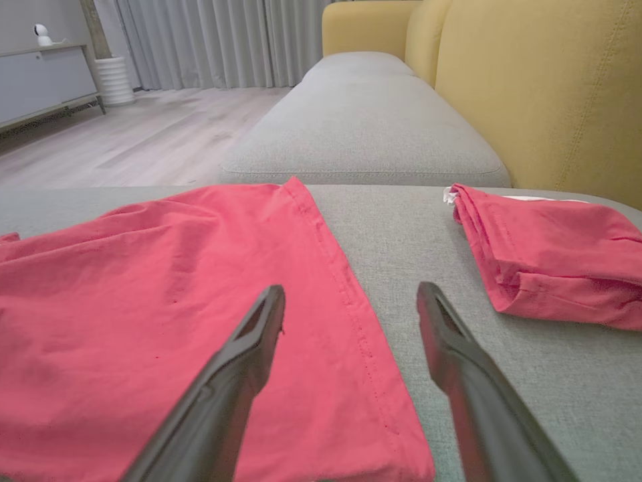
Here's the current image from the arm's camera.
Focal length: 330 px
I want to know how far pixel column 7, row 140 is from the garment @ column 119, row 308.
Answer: 290cm.
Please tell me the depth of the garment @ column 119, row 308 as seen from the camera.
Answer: 22cm.
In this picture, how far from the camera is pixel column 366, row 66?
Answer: 162cm.
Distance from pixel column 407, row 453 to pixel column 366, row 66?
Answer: 176cm.
